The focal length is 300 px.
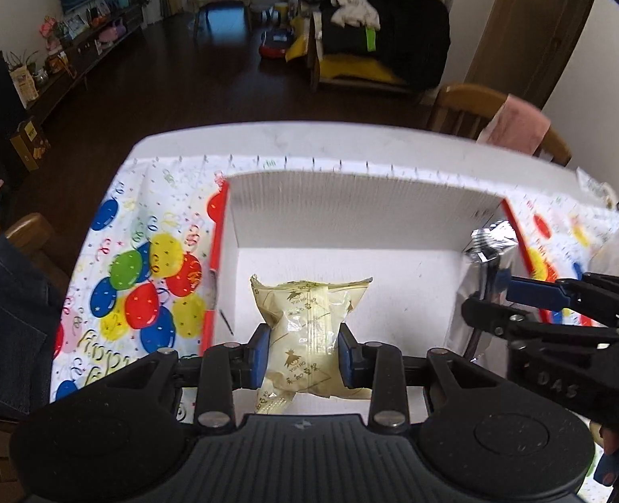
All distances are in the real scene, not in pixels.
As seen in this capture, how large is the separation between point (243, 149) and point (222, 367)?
15.17 inches

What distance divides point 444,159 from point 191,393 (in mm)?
488

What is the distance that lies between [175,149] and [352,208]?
0.297 meters

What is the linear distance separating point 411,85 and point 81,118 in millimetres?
2393

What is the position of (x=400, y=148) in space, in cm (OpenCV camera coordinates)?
(14.7, -16.6, 44.9)

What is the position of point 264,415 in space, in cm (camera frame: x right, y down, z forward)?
(-1.0, 3.7, 6.1)

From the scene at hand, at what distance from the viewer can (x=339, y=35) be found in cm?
137.9

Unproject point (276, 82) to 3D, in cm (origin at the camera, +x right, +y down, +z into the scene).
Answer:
(-22.9, -119.8, 187.2)

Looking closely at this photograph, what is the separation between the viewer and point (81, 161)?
4.521ft

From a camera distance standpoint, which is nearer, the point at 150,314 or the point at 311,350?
the point at 311,350

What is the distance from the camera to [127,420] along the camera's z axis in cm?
5.0

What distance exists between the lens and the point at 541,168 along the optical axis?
49.3 cm

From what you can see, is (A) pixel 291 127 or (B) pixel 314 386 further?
(A) pixel 291 127

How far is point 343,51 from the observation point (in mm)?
1479

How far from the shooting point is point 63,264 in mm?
409

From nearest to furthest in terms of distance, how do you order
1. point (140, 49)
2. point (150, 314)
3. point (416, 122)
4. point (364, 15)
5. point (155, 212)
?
1. point (150, 314)
2. point (155, 212)
3. point (364, 15)
4. point (416, 122)
5. point (140, 49)

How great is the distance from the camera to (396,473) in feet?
0.138

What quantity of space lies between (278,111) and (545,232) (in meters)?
1.625

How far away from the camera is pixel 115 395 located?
2.29 inches

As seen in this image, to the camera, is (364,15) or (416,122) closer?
(364,15)

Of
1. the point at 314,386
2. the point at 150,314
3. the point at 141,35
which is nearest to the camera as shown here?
the point at 314,386

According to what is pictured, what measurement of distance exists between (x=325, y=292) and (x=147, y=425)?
0.358ft

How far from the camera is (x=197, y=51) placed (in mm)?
2197
